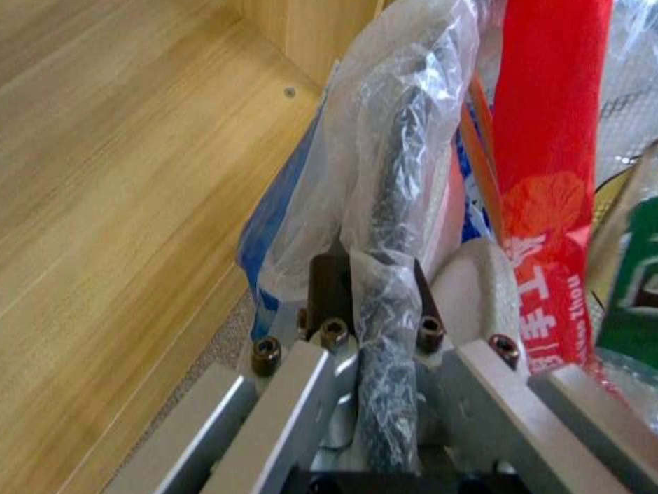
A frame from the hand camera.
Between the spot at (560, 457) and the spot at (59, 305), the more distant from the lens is the spot at (59, 305).
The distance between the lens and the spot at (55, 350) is 28.4 cm.
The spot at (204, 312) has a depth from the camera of 32.2 cm.
